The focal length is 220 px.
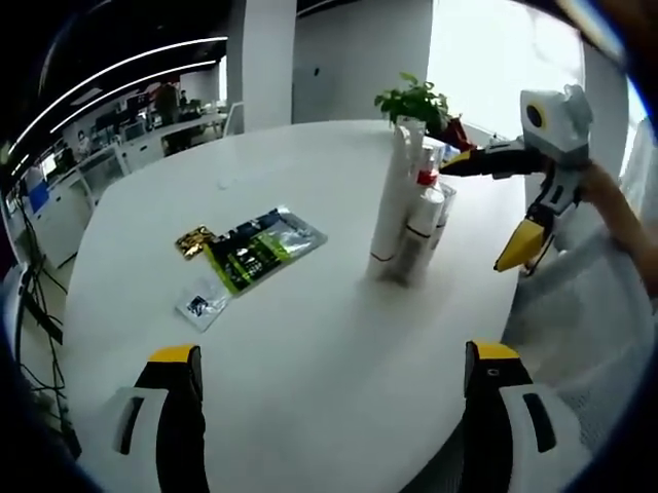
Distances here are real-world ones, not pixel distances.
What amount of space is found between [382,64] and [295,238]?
285.1 cm

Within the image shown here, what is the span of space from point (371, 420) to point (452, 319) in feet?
0.503

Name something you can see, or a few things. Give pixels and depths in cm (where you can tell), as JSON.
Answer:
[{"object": "round white worktop", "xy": [308, 339], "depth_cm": 20.6}, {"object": "small clear packet", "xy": [203, 304]}, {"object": "small gold packet", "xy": [193, 242], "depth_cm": 30.1}, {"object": "potted plant", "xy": [416, 101], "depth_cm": 75.3}]

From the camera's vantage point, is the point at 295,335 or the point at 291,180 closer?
the point at 295,335

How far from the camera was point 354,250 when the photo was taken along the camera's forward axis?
0.313 m

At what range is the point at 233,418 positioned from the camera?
13.3 cm

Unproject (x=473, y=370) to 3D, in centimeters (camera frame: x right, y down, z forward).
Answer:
(5.9, 5.3, 6.7)

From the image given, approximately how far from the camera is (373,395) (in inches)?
6.43

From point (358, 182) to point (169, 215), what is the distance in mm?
434

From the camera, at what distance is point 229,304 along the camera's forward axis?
0.749 feet

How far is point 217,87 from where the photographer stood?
326.3 cm

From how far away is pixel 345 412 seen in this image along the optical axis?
0.151 m

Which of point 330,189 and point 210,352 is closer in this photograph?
point 210,352

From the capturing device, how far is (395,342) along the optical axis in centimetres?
20.7

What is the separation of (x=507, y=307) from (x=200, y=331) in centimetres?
40.5

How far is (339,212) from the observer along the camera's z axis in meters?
0.387

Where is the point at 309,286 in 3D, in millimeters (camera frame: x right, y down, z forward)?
(-29, 48, 259)

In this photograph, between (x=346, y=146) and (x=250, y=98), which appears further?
(x=250, y=98)
